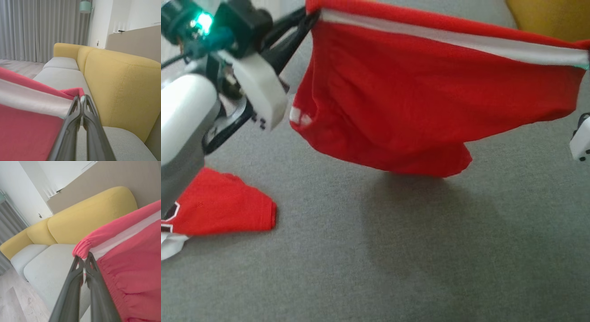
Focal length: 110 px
How much distance separates the camera from pixel (13, 198), in cm? Roughly is fine. Digits only. Answer: 258
Who's closer to the camera, pixel (21, 251) or pixel (44, 283)? Answer: pixel (44, 283)
Estimate depth: pixel (54, 248). In cm, please. Roughly is fine. Digits only. Answer: 135
Looking from the camera, how much further away is pixel (7, 283) than pixel (42, 274), in cm? Roughly is fine. Digits only. Answer: 121
